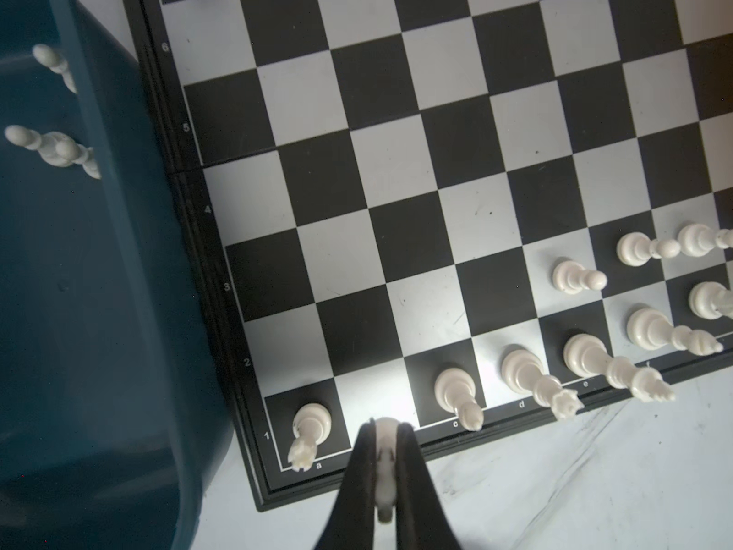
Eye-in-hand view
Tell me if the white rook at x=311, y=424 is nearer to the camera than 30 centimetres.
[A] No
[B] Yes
[B]

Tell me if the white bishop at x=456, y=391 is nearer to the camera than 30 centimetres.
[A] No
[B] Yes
[B]

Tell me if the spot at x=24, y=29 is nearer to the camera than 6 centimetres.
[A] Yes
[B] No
[B]

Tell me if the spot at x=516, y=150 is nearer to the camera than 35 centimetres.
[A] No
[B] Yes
[B]

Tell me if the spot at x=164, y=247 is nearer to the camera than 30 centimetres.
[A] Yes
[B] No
[A]

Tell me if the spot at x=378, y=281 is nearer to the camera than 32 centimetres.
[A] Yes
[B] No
[A]

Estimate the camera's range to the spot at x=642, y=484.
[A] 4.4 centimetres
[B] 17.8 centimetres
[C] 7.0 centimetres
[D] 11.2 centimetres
[B]

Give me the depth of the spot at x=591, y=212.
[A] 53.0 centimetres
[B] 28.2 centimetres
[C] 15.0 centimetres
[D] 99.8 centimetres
[C]

